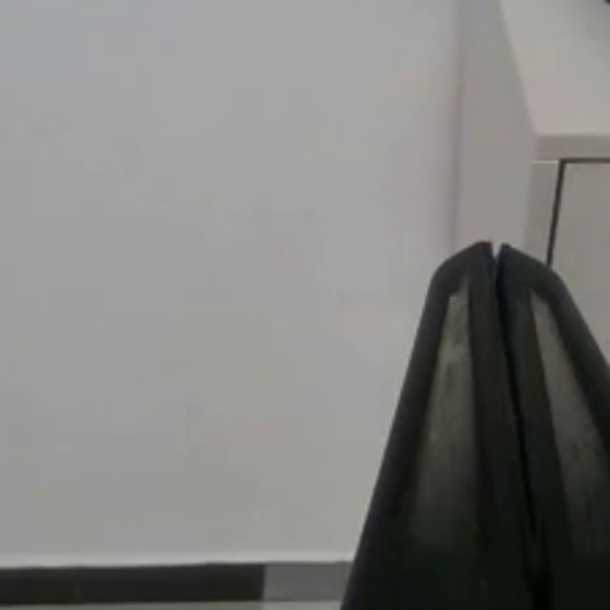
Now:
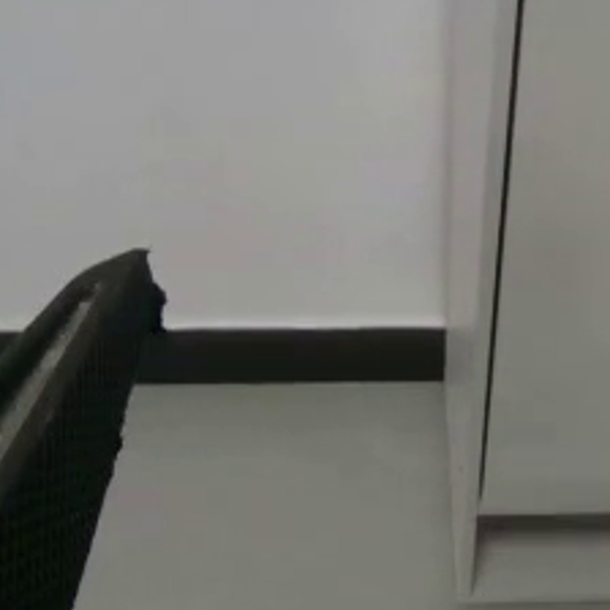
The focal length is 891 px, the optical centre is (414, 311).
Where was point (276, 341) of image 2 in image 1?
[283, 569]
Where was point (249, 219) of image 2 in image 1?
[260, 483]
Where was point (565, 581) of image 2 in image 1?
out of view
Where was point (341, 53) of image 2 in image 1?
[349, 370]
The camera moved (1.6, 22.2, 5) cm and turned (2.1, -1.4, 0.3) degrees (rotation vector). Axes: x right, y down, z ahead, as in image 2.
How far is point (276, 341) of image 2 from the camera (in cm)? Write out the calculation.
Same point in image 1: (283, 569)
Lens distortion: small
Corrected for the turn = (283, 569) rotated by (-2.1, 1.4, -0.3) degrees = (305, 605)
Parallax in y = 605 − 341 = 264 px
Pixels from centre = 605 − 311 = 294 px
Depth = (focal length × move down − pixels from centre × move ahead) ÷ parallax = (891 × 22.2 − 294 × 5) ÷ 264 = (19780.2 − 1470) ÷ 264 = 18310.2 ÷ 264 = 69.4 cm
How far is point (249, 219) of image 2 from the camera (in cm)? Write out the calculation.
Same point in image 1: (260, 483)
Lens distortion: small
Corrected for the turn = (260, 483) rotated by (-2.1, 1.4, -0.3) degrees = (282, 517)
Parallax in y = 517 − 219 = 298 px
Pixels from centre = 517 − 311 = 206 px
Depth = (focal length × move down − pixels from centre × move ahead) ÷ parallax = (891 × 22.2 − 206 × 5) ÷ 298 = (19780.2 − 1030) ÷ 298 = 18750.2 ÷ 298 = 62.9 cm
